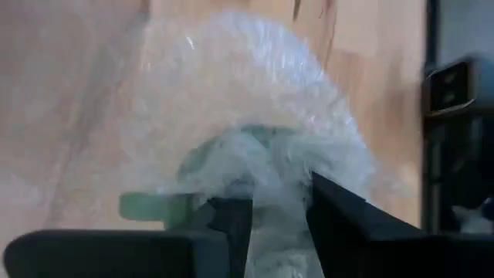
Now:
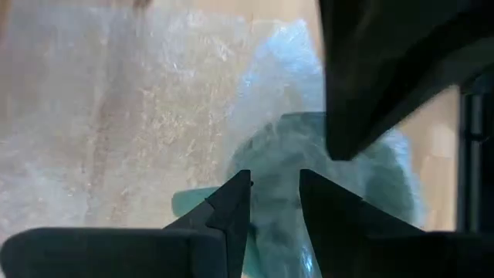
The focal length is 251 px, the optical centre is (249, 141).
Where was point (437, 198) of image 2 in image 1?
hidden
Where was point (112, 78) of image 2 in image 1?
[94, 92]
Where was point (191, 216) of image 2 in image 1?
on the gripper
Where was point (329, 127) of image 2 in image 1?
moved
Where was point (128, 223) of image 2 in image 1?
hidden
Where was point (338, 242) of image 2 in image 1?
on the gripper
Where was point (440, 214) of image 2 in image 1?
hidden
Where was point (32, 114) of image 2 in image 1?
out of view
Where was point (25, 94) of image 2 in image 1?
out of view
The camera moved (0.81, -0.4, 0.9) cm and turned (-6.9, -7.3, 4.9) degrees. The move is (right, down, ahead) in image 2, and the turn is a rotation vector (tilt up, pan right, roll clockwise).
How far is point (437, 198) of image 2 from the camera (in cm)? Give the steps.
Same point in image 1: hidden, so can't triangulate
Depth by eye ≈ 21.1 cm
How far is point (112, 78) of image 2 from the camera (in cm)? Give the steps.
Same point in image 1: (94, 92)
Lens distortion: small
With the camera's turn undone = (94, 92) rotated by (6.9, 7.3, -4.9) degrees = (127, 76)
Shift in x = 127 − 112 = 15 px
Pixels from centre = 127 − 249 = -122 px
Depth = (focal length × move right − pixels from centre × move ahead) / shift = (251 × 0.81 − (-122) × 0.9) / 15 = (203.31 − (-109.8)) / 15 = 313.11 / 15 = 20.9 cm
